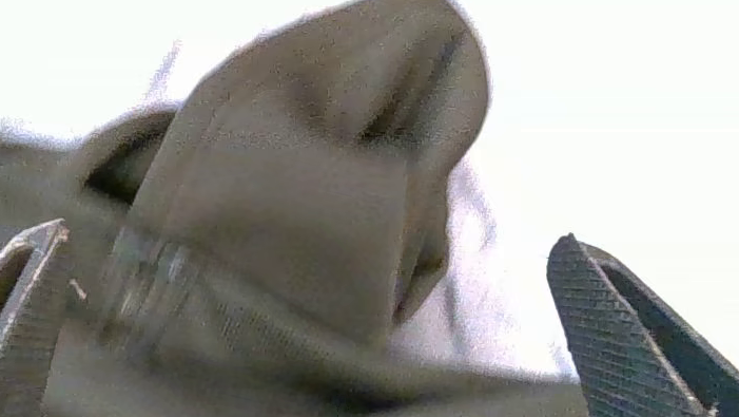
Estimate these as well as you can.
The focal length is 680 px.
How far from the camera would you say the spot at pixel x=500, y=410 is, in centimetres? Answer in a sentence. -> In camera coordinates, the spot at pixel x=500, y=410 has a depth of 30.8 cm.
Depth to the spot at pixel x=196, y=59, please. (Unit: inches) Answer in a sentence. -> The z-distance from the camera to the spot at pixel x=196, y=59 is 15.6 in.
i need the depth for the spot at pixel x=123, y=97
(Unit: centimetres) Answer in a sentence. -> The spot at pixel x=123, y=97 has a depth from the camera of 36.9 cm.
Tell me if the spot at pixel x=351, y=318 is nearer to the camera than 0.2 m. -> no
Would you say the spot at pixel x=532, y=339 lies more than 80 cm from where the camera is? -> no
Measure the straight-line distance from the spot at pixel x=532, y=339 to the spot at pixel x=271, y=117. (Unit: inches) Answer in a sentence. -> Taking depth into account, the spot at pixel x=532, y=339 and the spot at pixel x=271, y=117 are 7.5 in apart.
